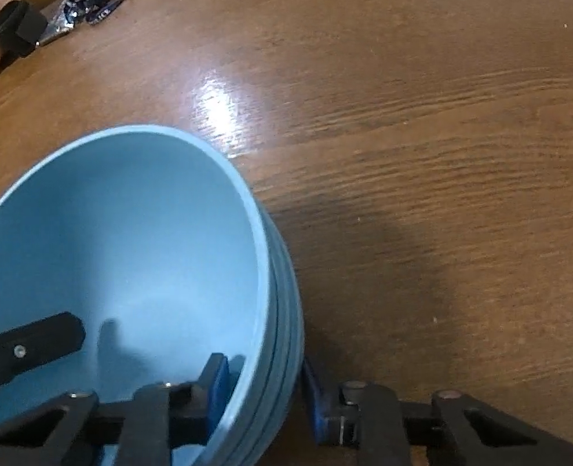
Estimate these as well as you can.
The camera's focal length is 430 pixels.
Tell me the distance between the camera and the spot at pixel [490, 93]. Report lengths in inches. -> I'd estimate 9.2 in.
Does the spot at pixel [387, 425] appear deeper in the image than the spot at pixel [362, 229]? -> no
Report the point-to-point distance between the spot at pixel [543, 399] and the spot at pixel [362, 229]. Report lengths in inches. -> 5.0 in or so.
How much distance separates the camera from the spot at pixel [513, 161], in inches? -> About 8.3 in.
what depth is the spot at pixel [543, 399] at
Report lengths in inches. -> That's 6.3 in.
